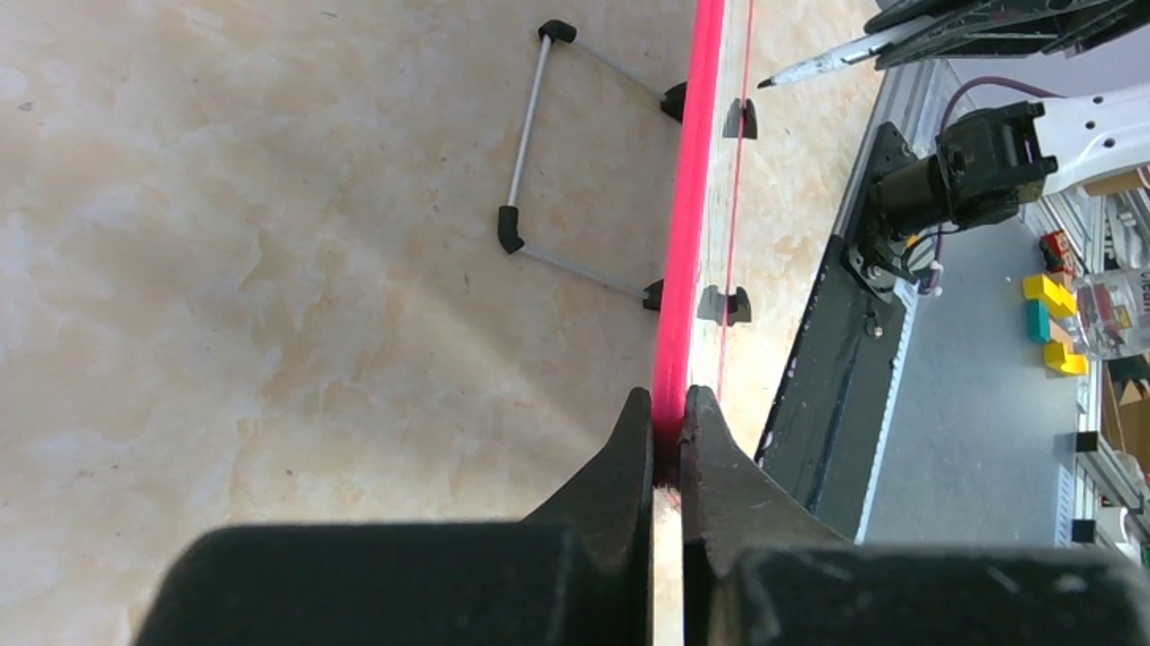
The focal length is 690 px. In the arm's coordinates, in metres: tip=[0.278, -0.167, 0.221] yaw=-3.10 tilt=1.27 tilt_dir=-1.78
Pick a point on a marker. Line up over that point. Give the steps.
Marker: pixel (860, 49)
Going straight down, the gripper lands at: (376, 471)
Error right in the picture ~ 0.135 m
Error up in the picture ~ 0.186 m
Picture right, in the arm's axes = (cos(yaw), sin(yaw)) = (cos(-3.10), sin(-3.10)) = (-0.999, -0.042)
Picture up, in the arm's axes = (-sin(yaw), cos(yaw)) = (0.042, -0.999)
Move = error right * picture right + error up * picture up = 0.135 * (-0.999, -0.042) + 0.186 * (0.042, -0.999) = (-0.127, -0.191) m
New position = tip + move = (0.278, -0.167) + (-0.127, -0.191) = (0.151, -0.358) m
Length of the move = sqrt((-0.127)**2 + (-0.191)**2) = 0.229 m
Lined up before moving (within 0.02 m)? 0.229 >= 0.02, so no
